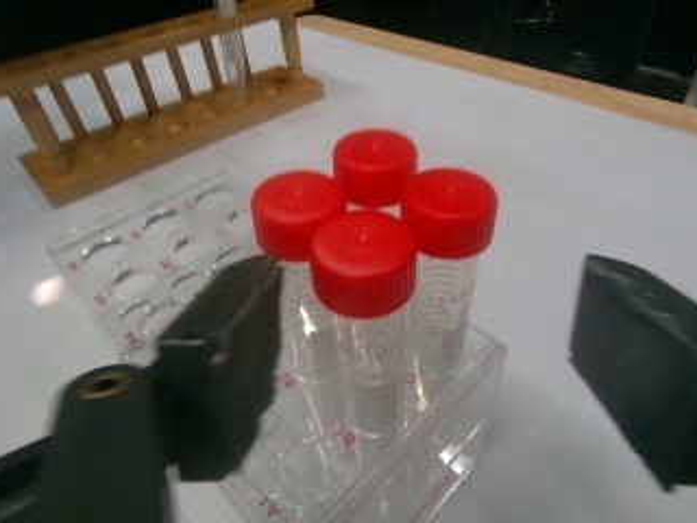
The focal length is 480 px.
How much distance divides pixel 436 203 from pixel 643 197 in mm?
265

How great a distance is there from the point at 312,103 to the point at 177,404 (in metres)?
0.403

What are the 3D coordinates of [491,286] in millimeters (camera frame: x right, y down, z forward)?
(77, 14, 250)

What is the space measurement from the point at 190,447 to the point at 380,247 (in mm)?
46

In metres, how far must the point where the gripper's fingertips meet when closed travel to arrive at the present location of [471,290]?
0.015

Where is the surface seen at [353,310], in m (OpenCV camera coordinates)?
(0.001, 0.009, 0.090)

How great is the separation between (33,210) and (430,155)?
0.923 feet

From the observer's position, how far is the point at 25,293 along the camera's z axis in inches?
10.95

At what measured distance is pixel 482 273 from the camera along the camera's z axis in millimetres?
258

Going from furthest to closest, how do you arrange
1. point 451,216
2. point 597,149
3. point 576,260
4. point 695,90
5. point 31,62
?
point 695,90, point 597,149, point 31,62, point 576,260, point 451,216

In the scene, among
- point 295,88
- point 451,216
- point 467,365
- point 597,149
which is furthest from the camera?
point 295,88

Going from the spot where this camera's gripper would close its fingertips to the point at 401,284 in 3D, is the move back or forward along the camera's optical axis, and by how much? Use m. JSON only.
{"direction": "back", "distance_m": 0.022}

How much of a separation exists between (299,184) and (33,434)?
18.6cm

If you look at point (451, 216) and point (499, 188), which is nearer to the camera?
point (451, 216)

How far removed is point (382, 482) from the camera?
0.115 m

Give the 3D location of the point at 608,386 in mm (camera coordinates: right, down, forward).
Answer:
(47, 23, 83)

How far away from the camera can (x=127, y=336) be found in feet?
0.507

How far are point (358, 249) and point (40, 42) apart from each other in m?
0.977

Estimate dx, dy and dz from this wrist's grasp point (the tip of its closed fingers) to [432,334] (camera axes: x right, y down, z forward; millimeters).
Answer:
(5, 12, 9)

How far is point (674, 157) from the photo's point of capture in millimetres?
326

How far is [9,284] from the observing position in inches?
11.19

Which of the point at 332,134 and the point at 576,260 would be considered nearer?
the point at 576,260

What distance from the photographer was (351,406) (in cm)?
11.7

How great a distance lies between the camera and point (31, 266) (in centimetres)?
29.5

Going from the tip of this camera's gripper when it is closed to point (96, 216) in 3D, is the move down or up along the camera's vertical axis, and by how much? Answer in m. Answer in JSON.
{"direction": "up", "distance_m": 0.036}

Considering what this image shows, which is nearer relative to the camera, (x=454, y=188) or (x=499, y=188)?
(x=454, y=188)

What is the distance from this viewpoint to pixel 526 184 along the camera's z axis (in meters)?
0.317
